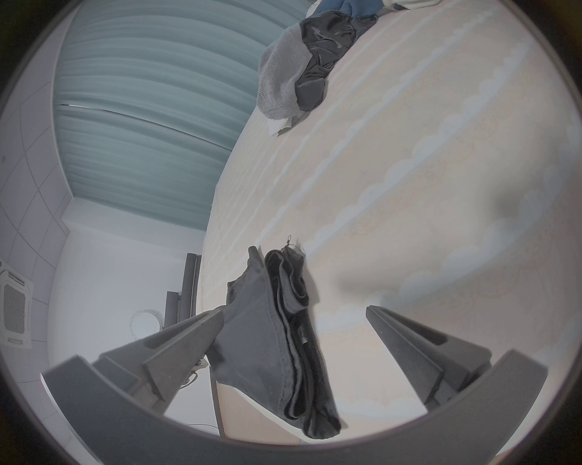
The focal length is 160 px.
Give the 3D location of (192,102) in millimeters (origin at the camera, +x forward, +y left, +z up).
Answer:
(978, 852, 1137)

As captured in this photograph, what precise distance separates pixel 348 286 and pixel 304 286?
0.049 meters

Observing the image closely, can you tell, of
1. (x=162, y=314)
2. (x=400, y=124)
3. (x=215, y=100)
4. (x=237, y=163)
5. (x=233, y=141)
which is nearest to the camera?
(x=400, y=124)

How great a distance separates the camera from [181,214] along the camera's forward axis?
215.0 cm

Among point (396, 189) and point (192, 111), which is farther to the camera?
point (192, 111)

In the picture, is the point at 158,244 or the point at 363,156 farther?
the point at 158,244

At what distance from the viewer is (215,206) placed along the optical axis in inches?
40.24

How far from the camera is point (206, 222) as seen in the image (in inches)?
94.63

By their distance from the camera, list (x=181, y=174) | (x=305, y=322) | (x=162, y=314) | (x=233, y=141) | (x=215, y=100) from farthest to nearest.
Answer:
(x=162, y=314), (x=181, y=174), (x=233, y=141), (x=215, y=100), (x=305, y=322)

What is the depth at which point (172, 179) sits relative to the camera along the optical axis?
1595 millimetres

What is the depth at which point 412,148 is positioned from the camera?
0.092m

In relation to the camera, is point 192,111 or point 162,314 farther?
point 162,314

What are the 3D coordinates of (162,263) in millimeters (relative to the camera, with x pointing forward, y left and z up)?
(2167, 2149, -515)

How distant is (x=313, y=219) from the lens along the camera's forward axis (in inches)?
6.70

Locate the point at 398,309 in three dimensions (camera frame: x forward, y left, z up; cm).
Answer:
(8.2, -6.9, -4.9)

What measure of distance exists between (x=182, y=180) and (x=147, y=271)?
1.631m

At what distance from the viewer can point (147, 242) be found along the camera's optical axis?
1869mm

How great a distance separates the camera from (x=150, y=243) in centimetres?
190.2

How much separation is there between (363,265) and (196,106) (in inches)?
67.10

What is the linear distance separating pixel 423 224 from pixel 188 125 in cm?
180.5

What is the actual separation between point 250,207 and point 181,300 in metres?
2.391

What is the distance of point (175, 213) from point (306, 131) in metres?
2.604

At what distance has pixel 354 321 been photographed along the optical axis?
0.345 feet
